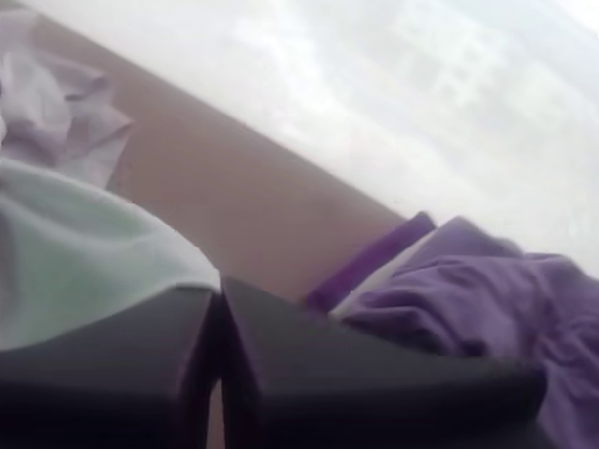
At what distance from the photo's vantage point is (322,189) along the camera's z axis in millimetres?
455

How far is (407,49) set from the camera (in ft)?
1.82

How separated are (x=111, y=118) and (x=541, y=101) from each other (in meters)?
0.50

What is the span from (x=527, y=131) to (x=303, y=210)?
33.0 centimetres

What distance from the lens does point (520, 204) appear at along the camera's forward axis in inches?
24.00

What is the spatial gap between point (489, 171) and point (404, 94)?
0.513 ft

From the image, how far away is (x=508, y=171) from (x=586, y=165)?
4.42 inches

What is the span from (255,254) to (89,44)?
31.0cm

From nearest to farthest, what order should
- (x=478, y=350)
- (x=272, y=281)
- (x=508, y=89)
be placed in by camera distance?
(x=478, y=350), (x=272, y=281), (x=508, y=89)

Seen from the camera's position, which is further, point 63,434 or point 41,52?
point 41,52

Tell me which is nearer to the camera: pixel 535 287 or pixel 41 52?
pixel 535 287

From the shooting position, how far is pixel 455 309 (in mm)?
234

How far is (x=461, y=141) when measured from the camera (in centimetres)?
59.5

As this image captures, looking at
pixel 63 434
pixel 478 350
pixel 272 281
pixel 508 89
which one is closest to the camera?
pixel 63 434

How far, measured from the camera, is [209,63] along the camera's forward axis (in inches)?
26.47

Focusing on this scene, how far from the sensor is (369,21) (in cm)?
55.1

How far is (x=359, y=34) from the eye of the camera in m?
0.57

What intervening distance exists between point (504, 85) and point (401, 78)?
0.14 meters

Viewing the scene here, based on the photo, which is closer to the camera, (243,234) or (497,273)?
(497,273)

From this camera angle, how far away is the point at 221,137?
450 millimetres

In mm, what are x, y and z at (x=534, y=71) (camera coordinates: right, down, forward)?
(294, -173, 501)

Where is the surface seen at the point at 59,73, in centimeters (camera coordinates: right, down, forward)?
(-24.8, -15.6, 42.3)

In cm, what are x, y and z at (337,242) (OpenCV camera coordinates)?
(3.5, 1.6, 42.8)
